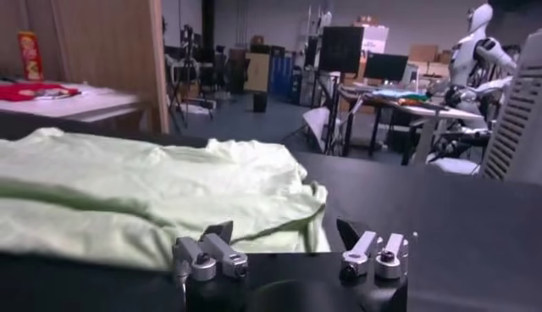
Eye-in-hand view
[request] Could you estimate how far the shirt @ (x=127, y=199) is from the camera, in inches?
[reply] 12.8
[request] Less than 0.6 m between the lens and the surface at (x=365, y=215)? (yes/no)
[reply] Yes.
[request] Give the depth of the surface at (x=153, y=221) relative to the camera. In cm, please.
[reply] 30.2
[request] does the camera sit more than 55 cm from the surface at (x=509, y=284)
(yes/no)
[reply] No.
